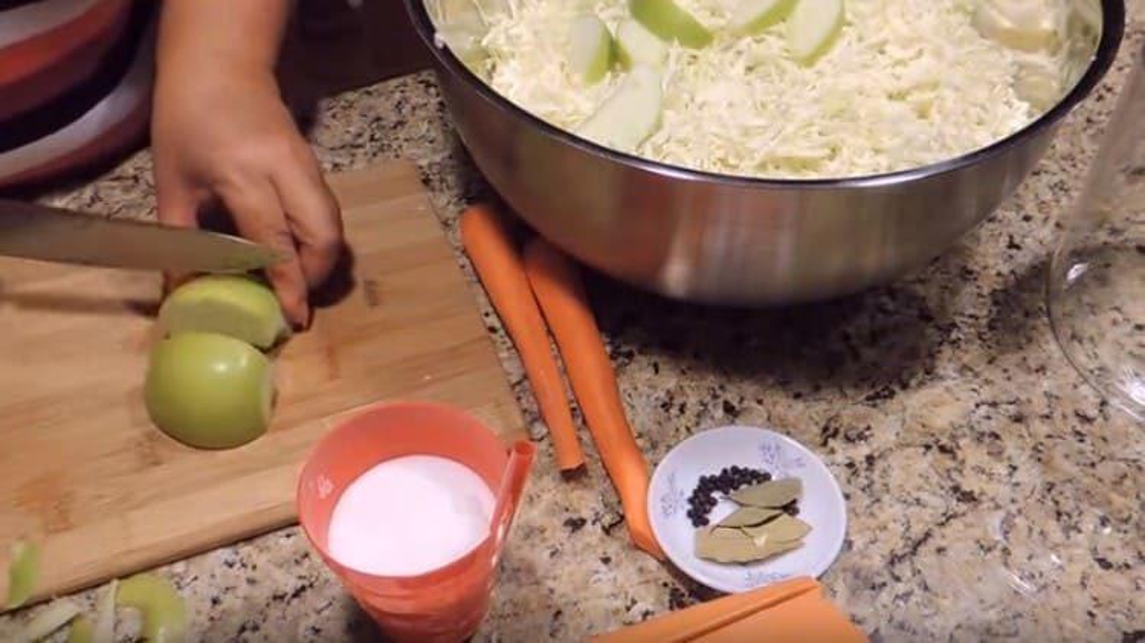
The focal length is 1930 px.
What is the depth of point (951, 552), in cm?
98.9
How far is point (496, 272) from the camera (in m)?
1.104
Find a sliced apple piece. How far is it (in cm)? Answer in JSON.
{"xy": [225, 310], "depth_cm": 104.2}
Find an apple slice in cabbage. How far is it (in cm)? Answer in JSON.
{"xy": [628, 112], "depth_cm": 101.5}
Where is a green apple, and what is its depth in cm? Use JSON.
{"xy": [209, 390], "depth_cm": 100.7}
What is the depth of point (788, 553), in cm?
98.0
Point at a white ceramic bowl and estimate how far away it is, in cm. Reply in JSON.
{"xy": [753, 457], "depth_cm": 101.7}
